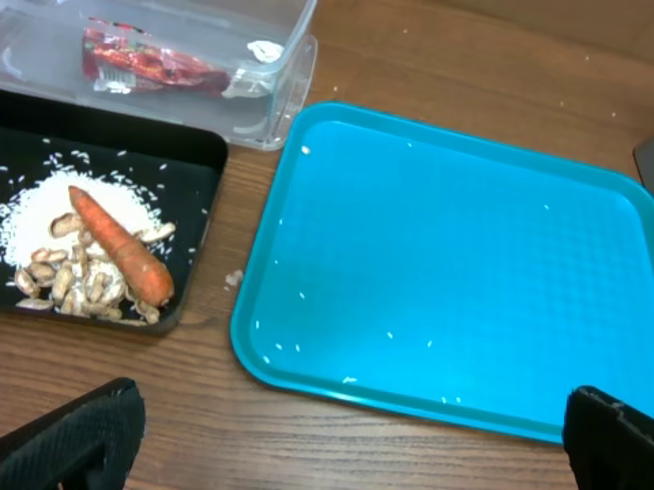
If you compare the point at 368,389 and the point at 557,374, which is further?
the point at 557,374

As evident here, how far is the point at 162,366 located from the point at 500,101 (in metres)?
0.478

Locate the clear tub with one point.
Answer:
(288, 74)

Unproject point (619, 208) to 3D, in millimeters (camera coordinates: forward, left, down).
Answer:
(472, -327, -40)

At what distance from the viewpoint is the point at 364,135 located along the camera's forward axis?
474 mm

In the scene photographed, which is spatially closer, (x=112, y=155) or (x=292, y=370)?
(x=292, y=370)

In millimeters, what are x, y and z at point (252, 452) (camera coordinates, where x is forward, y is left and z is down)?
(315, 52, 147)

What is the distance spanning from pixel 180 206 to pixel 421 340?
24.1cm

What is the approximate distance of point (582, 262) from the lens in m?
0.430

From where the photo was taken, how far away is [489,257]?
0.417m

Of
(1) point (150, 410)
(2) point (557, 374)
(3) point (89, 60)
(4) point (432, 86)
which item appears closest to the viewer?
(1) point (150, 410)

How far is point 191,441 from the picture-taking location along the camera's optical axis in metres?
0.314

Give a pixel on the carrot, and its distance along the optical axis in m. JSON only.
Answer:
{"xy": [124, 252], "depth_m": 0.344}

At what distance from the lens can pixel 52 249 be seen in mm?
358

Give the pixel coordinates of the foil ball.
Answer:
(266, 53)

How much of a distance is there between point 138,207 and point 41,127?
12.2 cm

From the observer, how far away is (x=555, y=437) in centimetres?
33.2

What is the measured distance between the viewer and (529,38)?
2.017 feet

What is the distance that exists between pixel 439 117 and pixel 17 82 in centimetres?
43.5

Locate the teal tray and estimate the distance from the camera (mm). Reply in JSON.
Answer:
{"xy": [463, 259], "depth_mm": 412}

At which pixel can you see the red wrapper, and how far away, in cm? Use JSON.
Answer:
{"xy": [143, 61], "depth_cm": 43.5}

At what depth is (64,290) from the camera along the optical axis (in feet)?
1.119
